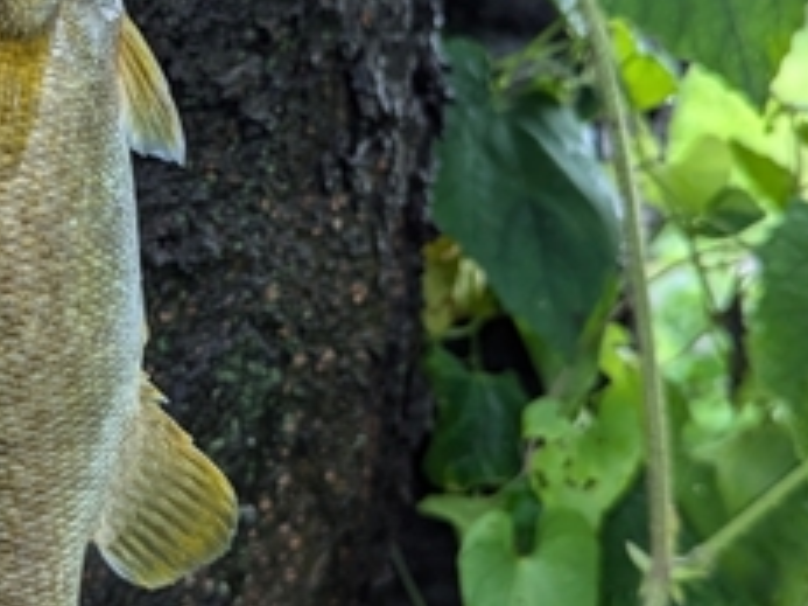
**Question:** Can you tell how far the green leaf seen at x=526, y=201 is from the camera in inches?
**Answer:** about 15.6 inches

